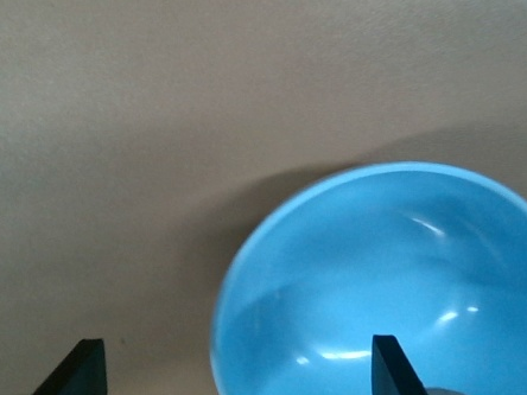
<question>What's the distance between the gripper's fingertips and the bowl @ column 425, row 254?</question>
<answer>It's 9.5 cm.</answer>
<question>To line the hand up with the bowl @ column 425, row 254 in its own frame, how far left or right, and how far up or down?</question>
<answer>Shift 8.1 cm to the right and 2.2 cm up.</answer>
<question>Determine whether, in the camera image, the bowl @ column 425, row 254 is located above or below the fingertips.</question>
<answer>The bowl @ column 425, row 254 appears above the fingertips in the camera image.</answer>
